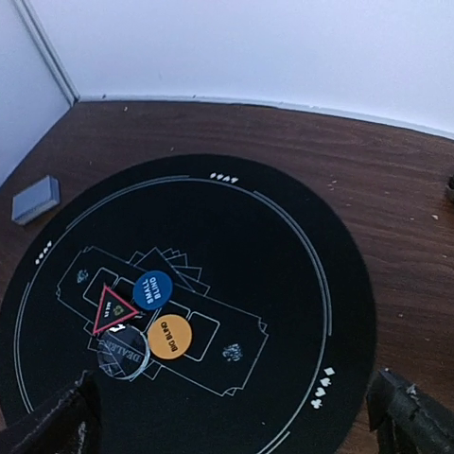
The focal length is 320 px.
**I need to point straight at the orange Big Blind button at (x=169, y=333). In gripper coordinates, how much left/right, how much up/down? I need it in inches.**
You'd move 2.6 in to the left and 5.6 in down.

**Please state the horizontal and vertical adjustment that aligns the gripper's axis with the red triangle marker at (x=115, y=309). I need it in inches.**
The alignment correction needed for the red triangle marker at (x=115, y=309) in the gripper frame is 5.3 in to the left and 5.3 in down.

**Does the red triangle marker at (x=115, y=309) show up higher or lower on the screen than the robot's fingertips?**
In the photo, the red triangle marker at (x=115, y=309) appears higher than the robot's fingertips.

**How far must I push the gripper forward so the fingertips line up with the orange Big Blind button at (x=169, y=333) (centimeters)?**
I'd say 18.1 cm.

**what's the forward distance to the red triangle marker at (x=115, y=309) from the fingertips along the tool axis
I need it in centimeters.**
Approximately 20.7 cm.

